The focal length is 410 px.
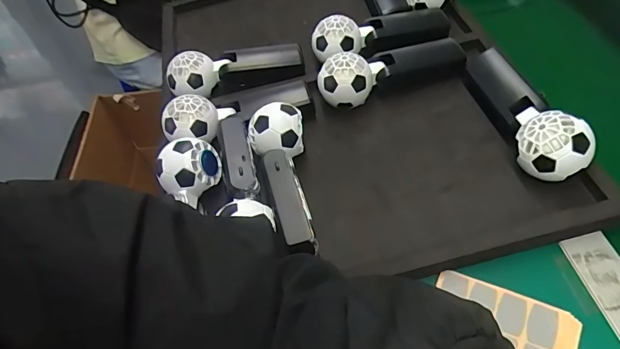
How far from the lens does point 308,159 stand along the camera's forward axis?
1.501 ft

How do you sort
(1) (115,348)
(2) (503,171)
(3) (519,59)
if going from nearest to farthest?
(1) (115,348)
(2) (503,171)
(3) (519,59)

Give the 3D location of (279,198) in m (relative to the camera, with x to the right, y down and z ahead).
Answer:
(-0.029, 0.022, 0.386)

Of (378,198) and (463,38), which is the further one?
(463,38)

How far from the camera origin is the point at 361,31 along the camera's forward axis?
538 millimetres

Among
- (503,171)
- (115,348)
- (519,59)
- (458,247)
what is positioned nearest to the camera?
(115,348)

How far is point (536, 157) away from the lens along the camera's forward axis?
0.372 metres

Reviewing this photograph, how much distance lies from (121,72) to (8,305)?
1027mm

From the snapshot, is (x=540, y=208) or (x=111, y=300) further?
(x=540, y=208)

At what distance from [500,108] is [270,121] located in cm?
23.7

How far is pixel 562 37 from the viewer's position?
0.647m

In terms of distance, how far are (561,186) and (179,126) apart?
1.293 feet

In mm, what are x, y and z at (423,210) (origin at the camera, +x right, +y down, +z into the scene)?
(111, 35, 402)

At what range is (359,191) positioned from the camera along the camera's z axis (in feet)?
1.394

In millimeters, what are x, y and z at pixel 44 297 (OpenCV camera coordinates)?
(-115, 53, 177)

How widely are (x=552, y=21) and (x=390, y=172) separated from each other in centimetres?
43.0

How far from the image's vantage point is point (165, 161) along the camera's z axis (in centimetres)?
41.7

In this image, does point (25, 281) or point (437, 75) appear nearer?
point (25, 281)

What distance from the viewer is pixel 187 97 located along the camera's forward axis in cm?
46.7

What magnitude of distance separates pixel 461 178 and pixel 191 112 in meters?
0.298

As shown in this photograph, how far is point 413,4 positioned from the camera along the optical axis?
562mm

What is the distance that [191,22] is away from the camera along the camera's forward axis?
71.5 cm

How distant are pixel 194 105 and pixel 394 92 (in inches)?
9.34
